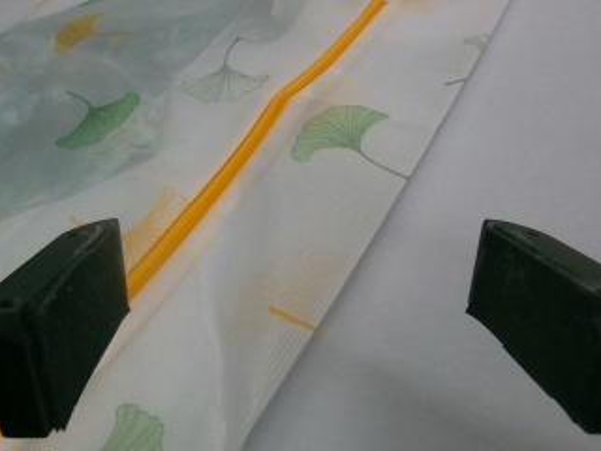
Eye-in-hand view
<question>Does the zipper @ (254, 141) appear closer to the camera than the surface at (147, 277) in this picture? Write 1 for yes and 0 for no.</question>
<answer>0</answer>
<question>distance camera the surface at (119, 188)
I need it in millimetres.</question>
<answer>approx. 207 mm</answer>
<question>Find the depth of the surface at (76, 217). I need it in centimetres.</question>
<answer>approx. 19.8 cm</answer>
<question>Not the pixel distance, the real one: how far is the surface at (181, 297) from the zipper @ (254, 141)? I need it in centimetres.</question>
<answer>approx. 9.3 cm</answer>
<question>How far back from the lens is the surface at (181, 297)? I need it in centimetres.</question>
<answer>approx. 16.1 cm</answer>
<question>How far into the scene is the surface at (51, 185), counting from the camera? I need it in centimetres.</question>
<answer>approx. 21.1 cm</answer>
